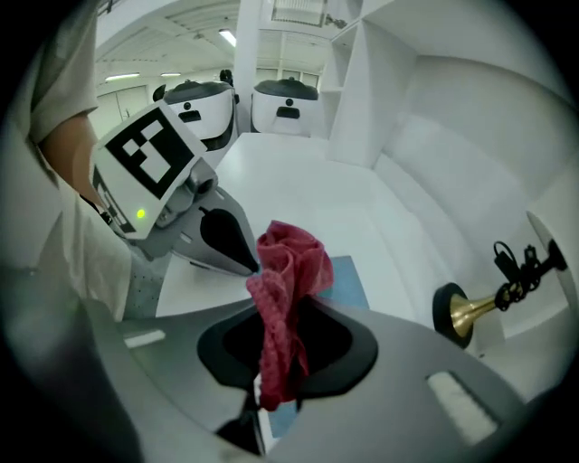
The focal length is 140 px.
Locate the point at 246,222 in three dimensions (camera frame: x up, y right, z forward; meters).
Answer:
(0.005, -0.059, 0.174)

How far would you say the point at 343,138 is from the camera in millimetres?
419

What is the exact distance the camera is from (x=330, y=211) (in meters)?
0.29

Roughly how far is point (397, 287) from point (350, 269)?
105mm

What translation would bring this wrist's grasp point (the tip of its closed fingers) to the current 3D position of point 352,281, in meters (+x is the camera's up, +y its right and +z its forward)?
(-0.028, 0.097, 0.077)

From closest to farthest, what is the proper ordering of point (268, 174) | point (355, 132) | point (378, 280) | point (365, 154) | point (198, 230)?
point (198, 230) → point (378, 280) → point (268, 174) → point (355, 132) → point (365, 154)

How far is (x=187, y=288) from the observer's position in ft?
0.50

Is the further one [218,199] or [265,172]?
[265,172]

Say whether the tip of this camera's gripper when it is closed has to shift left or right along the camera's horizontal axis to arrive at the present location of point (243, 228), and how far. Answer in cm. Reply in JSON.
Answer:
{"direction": "left", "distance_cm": 5.4}

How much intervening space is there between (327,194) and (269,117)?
91.5 centimetres

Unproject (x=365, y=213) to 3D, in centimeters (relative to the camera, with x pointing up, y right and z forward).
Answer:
(3.2, 17.8, 30.6)

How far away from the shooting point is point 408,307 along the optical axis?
17.1cm

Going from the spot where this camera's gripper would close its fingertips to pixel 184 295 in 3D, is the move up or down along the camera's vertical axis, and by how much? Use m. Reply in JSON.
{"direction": "down", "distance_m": 0.040}

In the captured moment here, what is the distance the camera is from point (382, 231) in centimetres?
27.2

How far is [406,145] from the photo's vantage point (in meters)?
0.35

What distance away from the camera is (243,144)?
1.615 feet

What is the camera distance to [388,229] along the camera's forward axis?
0.28 meters

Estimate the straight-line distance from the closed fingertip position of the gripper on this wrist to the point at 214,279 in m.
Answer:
0.12

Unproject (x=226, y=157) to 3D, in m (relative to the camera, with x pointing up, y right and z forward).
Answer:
(0.229, -0.215, 0.398)

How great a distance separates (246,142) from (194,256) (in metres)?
0.56

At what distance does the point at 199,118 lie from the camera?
702mm

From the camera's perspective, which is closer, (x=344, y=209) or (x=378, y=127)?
(x=344, y=209)

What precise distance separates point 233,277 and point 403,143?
0.64 m

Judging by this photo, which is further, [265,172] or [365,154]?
[365,154]

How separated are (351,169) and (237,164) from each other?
39.5cm

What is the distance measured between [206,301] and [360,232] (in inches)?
11.47

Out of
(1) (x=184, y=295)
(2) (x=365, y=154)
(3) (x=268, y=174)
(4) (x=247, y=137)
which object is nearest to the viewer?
(1) (x=184, y=295)
